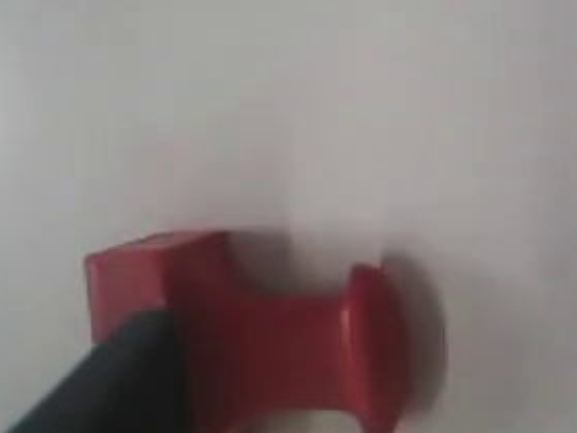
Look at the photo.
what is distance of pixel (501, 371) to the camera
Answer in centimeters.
15.7 centimeters
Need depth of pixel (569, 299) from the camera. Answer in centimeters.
14.9 centimeters
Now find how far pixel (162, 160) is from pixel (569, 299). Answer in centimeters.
7.8 centimeters
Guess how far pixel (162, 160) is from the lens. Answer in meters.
0.188 meters
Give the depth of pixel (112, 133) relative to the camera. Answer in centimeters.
19.4 centimeters
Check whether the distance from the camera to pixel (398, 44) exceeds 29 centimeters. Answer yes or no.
no
